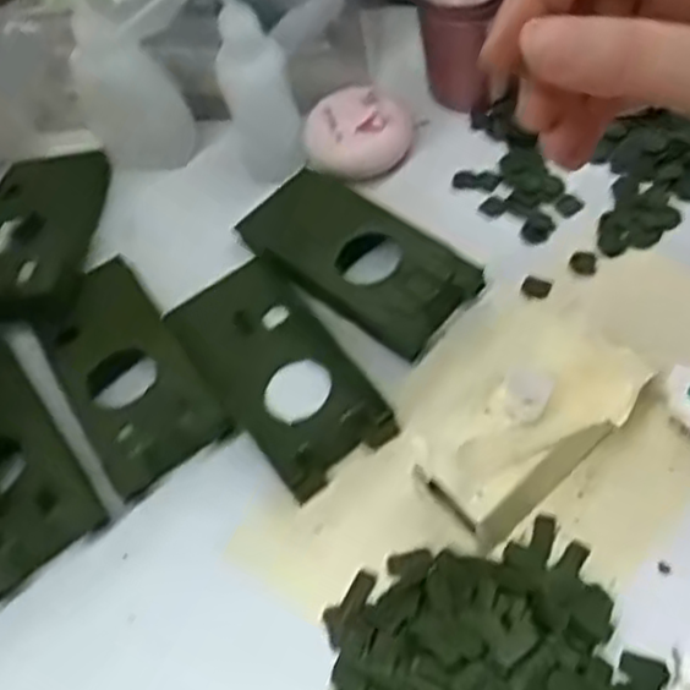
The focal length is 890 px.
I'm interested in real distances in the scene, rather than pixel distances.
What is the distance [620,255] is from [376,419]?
0.125 metres

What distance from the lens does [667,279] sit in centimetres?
34.8

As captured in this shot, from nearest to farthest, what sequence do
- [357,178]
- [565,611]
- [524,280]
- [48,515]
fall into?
[565,611] → [48,515] → [524,280] → [357,178]

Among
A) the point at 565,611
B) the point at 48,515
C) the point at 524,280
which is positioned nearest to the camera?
the point at 565,611

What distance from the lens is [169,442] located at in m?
0.330

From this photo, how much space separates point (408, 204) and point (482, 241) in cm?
3.8

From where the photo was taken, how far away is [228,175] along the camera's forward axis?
1.382 feet

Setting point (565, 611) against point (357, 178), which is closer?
point (565, 611)

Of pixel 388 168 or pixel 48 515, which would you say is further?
pixel 388 168

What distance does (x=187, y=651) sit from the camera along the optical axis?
30.9 centimetres

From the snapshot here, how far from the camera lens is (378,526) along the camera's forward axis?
1.043ft

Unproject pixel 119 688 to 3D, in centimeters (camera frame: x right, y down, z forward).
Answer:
(-7.1, 11.0, 30.8)

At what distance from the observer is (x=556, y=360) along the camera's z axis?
295mm

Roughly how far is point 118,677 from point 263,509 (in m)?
0.068

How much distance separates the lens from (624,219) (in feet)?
1.205

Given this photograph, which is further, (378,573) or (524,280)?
(524,280)

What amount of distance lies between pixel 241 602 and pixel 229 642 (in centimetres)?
1.3

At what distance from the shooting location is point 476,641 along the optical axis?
0.913 ft

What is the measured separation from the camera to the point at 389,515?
319 mm

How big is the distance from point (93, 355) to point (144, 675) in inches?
4.69

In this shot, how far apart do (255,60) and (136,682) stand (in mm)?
243

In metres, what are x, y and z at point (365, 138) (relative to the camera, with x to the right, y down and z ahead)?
(0.009, -0.092, 0.390)

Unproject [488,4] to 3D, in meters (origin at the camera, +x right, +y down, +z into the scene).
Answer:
(0.059, -0.142, 0.355)
